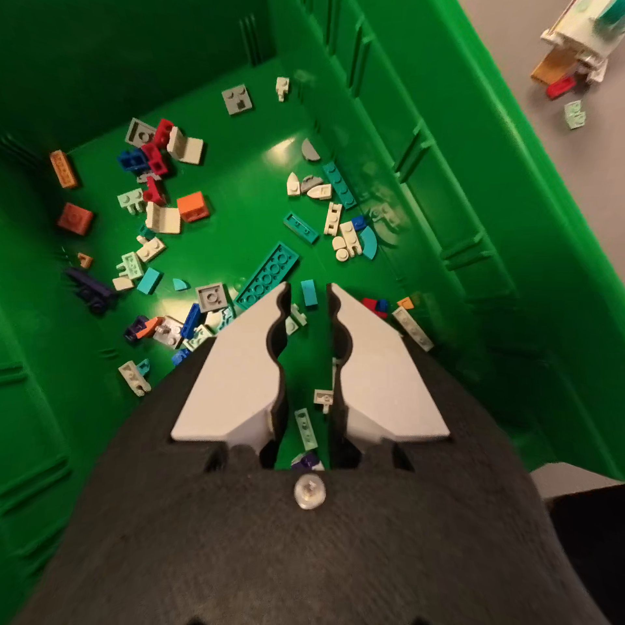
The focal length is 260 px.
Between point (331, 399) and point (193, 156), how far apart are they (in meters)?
0.179

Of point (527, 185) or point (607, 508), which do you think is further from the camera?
point (607, 508)

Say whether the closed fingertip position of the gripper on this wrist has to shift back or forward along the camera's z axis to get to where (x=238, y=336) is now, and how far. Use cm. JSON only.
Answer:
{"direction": "back", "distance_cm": 5.7}

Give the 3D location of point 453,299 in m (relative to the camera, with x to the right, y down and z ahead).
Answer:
(0.069, -0.006, 0.128)

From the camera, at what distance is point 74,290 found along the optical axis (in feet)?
0.536

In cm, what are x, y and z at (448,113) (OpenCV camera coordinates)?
(4.4, -6.5, 8.5)

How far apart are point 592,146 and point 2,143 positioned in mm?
371

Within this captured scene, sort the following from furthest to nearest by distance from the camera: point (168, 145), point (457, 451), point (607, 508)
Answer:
point (607, 508)
point (168, 145)
point (457, 451)

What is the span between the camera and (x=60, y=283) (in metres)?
0.159

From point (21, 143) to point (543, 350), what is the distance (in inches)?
11.46

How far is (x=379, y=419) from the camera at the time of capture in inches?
2.65

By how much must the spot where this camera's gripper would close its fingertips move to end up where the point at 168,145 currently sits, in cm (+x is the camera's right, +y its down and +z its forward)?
(-8.9, -8.8, 1.0)

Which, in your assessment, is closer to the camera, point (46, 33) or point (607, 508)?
point (46, 33)

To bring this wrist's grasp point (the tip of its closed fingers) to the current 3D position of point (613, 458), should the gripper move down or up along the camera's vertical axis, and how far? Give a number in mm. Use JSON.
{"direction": "down", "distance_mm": 65}

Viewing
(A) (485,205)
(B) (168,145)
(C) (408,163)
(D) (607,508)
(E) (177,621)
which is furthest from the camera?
(D) (607,508)

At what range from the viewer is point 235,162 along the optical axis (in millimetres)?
173

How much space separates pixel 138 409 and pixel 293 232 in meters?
0.133

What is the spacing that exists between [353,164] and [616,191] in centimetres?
18.1

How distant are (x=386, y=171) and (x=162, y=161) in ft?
0.451

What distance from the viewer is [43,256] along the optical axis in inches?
6.19

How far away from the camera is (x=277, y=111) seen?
0.174m

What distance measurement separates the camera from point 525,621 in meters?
0.037

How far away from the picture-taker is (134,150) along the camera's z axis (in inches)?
6.34

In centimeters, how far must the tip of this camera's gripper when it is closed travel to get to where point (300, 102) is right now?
12.5

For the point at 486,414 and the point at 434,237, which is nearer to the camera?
the point at 486,414

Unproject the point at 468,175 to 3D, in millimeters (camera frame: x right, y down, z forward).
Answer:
(54, -47, 90)

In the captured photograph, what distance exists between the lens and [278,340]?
93mm
